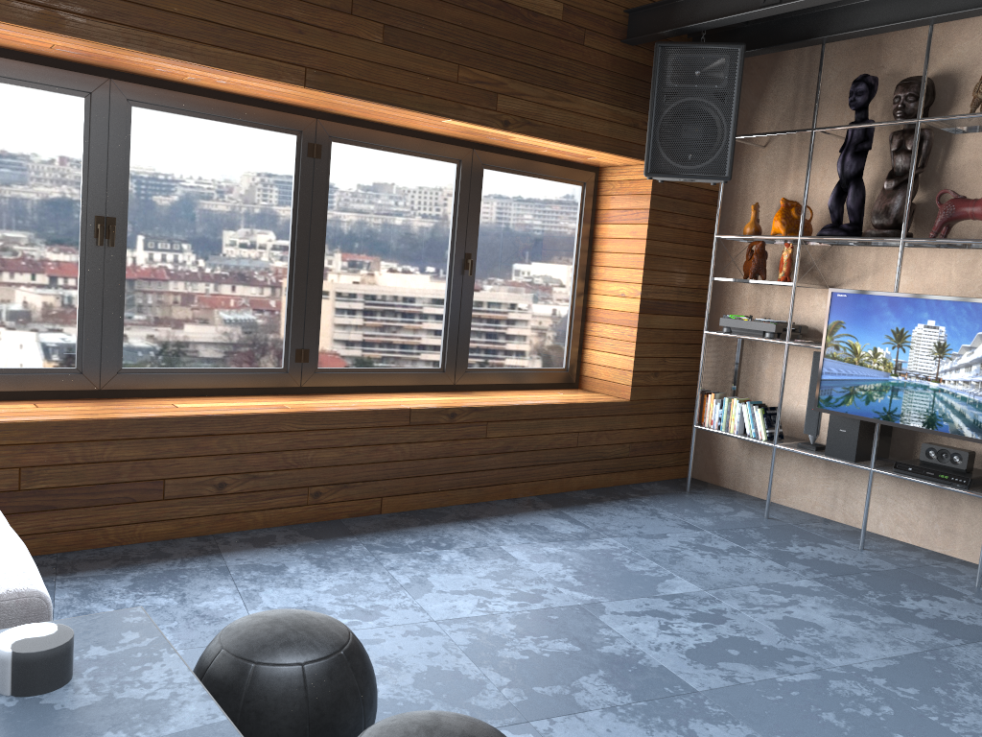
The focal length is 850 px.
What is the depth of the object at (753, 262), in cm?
499.8
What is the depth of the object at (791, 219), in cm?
478.7
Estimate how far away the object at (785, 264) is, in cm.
484.3
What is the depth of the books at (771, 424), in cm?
486.7
